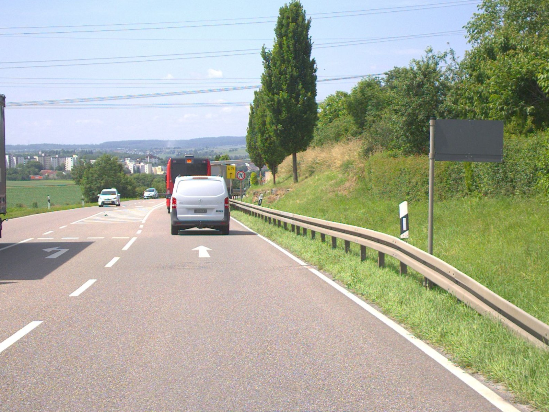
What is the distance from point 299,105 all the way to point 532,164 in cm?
4200

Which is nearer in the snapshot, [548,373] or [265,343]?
[548,373]

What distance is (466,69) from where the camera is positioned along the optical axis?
48.8 m

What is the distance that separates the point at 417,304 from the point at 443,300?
0.30 metres

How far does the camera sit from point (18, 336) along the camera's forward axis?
1183cm

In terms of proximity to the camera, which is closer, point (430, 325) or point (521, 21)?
point (430, 325)

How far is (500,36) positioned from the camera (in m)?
40.0

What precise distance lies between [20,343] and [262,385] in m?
3.29

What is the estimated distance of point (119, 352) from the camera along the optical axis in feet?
35.3

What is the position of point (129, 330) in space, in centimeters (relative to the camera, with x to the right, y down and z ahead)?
(-152, 130, 1238)

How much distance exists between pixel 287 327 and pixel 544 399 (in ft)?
16.7

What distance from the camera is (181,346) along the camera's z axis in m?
11.1

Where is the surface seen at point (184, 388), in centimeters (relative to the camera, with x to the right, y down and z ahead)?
(-68, 136, 886)

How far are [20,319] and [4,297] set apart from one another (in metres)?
2.84

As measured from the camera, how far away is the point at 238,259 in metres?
24.8

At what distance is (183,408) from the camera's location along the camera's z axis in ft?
26.3

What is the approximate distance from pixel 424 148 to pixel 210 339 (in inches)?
1461

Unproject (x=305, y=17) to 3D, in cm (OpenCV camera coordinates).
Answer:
(181, -1094, 6866)

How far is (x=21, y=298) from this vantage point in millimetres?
15938

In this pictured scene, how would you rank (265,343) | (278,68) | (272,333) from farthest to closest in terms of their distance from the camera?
(278,68)
(272,333)
(265,343)

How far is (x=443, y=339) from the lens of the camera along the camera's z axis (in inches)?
431

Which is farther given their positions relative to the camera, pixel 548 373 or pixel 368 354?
pixel 368 354

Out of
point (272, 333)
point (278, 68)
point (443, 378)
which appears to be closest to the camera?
point (443, 378)
